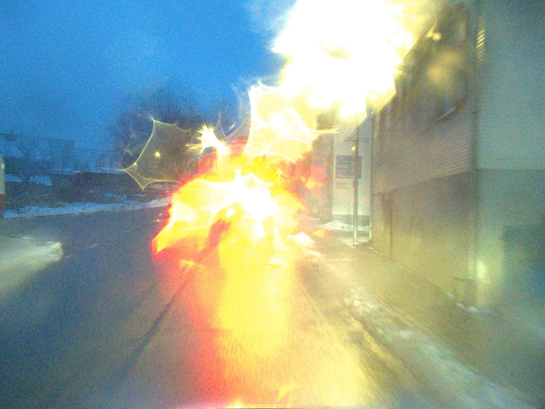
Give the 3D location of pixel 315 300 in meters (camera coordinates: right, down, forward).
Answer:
(0.66, 1.42, 8.57)

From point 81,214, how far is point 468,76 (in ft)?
109

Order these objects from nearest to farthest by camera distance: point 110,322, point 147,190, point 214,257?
point 110,322 → point 214,257 → point 147,190

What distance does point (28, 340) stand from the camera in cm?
605

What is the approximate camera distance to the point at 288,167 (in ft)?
176

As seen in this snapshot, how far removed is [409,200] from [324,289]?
3108 mm

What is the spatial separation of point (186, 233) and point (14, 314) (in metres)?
14.3

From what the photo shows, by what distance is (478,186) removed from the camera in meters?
7.78

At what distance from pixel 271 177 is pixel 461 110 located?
151ft

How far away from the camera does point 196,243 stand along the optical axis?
17.6 m

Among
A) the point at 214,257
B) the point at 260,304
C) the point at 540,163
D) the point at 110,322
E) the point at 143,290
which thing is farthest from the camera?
the point at 214,257

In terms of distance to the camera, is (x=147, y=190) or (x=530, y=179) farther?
(x=147, y=190)

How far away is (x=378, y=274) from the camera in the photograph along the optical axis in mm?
10486

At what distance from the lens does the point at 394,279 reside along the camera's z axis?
1002 cm

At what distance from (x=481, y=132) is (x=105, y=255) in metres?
10.5

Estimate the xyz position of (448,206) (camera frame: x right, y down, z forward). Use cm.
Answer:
(287, 2, 903)

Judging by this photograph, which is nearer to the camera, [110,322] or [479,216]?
[110,322]

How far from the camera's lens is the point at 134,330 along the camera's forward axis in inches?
261

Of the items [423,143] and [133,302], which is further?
[423,143]

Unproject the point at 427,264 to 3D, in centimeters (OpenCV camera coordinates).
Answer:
(283, 104, 1013)

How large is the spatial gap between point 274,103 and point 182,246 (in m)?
40.5

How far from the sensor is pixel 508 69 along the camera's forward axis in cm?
748

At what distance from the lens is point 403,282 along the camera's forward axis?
9.83 m
